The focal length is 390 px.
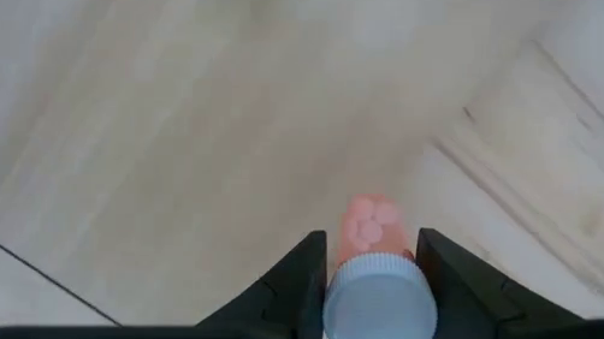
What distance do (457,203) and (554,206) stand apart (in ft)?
0.180

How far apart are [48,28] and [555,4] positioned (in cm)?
22.8

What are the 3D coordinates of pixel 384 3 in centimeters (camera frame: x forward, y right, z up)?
(15.1, 3.2, 6.5)

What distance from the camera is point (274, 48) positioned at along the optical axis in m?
0.157

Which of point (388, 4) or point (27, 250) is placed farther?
point (27, 250)

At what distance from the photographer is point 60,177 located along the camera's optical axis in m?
0.171

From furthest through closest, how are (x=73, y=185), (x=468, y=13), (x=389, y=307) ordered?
(x=73, y=185) > (x=468, y=13) > (x=389, y=307)

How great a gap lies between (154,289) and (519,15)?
0.194 m

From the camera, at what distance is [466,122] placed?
201mm

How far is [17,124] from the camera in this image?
168mm

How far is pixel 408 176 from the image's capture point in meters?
0.209

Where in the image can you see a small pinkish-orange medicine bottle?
(371, 224)

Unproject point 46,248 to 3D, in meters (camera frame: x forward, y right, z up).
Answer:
(0.177, -0.112, -0.035)

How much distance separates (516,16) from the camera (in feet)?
0.488

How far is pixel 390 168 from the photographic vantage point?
0.164 metres

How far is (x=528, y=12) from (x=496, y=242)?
12.4cm

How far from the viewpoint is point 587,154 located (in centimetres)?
20.0

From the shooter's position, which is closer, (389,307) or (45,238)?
(389,307)
